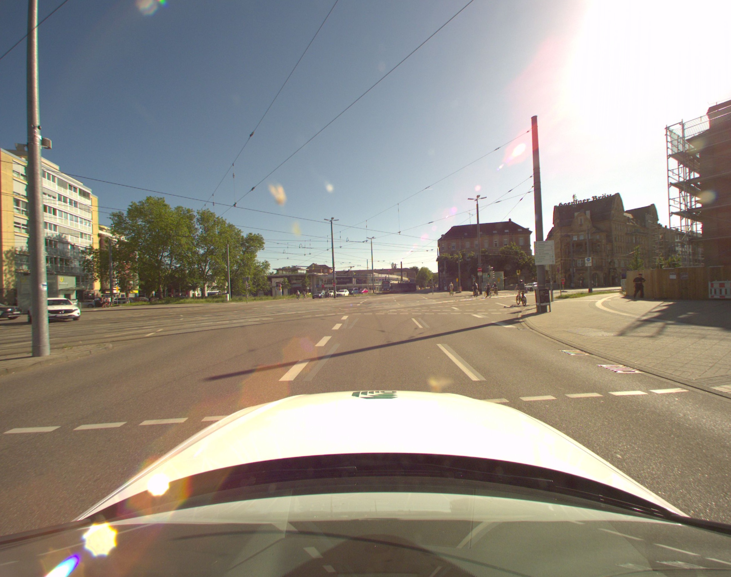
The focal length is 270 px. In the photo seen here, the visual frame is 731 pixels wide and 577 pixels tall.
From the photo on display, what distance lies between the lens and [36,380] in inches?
197

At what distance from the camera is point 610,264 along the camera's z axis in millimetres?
76355

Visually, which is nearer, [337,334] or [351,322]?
[337,334]

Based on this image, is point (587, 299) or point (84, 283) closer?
point (587, 299)

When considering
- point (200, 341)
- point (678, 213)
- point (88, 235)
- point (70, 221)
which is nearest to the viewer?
point (200, 341)

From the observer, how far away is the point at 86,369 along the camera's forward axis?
5732mm

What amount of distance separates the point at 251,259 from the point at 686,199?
67633mm

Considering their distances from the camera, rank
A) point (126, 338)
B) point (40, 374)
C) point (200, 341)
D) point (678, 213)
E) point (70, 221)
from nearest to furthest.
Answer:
point (40, 374) → point (200, 341) → point (126, 338) → point (678, 213) → point (70, 221)

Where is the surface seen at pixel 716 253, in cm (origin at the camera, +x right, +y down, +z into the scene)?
(2329, -221, 1842)

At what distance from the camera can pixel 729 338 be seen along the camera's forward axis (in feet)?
21.7

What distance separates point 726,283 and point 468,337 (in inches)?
726

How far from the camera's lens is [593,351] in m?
6.53

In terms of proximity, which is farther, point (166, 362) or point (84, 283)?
point (84, 283)

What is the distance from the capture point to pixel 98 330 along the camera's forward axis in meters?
12.6

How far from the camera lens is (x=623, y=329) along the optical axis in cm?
863

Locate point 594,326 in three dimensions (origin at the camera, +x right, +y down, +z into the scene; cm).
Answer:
(768, 135, 941)

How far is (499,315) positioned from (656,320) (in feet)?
18.4

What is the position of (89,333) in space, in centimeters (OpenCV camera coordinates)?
(-1192, 194, 1158)

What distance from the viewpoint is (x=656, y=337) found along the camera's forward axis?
730cm

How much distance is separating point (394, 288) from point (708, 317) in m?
64.3

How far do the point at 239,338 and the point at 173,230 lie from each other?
161 ft

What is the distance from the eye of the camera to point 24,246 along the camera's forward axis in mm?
41607

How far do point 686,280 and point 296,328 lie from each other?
23.6 m
